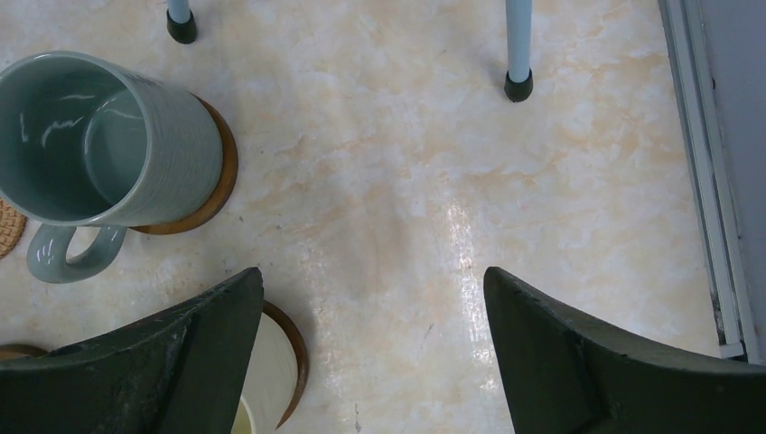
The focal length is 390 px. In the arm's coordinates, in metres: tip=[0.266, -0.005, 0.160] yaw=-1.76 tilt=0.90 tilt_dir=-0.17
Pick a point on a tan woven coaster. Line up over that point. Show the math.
Tan woven coaster: pixel (9, 239)
Where the gripper would land: (381, 253)
Gap right in the image: about -0.281 m
Gap up in the image: about 0.010 m
Image right, in the arm's axes = (cos(yaw), sin(yaw)) = (cos(-1.76), sin(-1.76)) = (-0.188, -0.982)
Image up, in the arm's axes = (-sin(yaw), cos(yaw)) = (0.982, -0.188)
Move = gap right * image right + gap up * image up = -0.281 * (-0.188, -0.982) + 0.010 * (0.982, -0.188) = (0.063, 0.274) m
Goal = tip + move = (0.266, -0.005) + (0.063, 0.274) = (0.329, 0.269) m
Length of the move = sqrt(0.063^2 + 0.274^2) = 0.281 m
Already lined up (within 0.02 m)? 0.281 >= 0.02, so no
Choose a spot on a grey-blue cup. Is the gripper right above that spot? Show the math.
Grey-blue cup: pixel (113, 154)
Where the gripper would land: (381, 253)
Gap right in the image: about -0.194 m
Gap up in the image: about 0.072 m
Image right, in the arm's axes = (cos(yaw), sin(yaw)) = (cos(-1.76), sin(-1.76)) = (-0.188, -0.982)
Image up, in the arm's axes = (-sin(yaw), cos(yaw)) = (0.982, -0.188)
Move = gap right * image right + gap up * image up = -0.194 * (-0.188, -0.982) + 0.072 * (0.982, -0.188) = (0.107, 0.177) m
Goal = tip + move = (0.266, -0.005) + (0.107, 0.177) = (0.373, 0.172) m
Length of the move = sqrt(0.107^2 + 0.177^2) = 0.207 m
Lined up (within 0.02 m)? 0.207 >= 0.02, so no
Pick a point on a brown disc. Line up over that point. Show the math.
Brown disc: pixel (214, 203)
Where the gripper would land: (381, 253)
Gap right in the image: about -0.123 m
Gap up in the image: about 0.037 m
Image right, in the arm's axes = (cos(yaw), sin(yaw)) = (cos(-1.76), sin(-1.76)) = (-0.188, -0.982)
Image up, in the arm's axes = (-sin(yaw), cos(yaw)) = (0.982, -0.188)
Move = gap right * image right + gap up * image up = -0.123 * (-0.188, -0.982) + 0.037 * (0.982, -0.188) = (0.059, 0.114) m
Goal = tip + move = (0.266, -0.005) + (0.059, 0.114) = (0.325, 0.109) m
Length of the move = sqrt(0.059^2 + 0.114^2) = 0.128 m
Already lined up (within 0.02 m)? 0.128 >= 0.02, so no
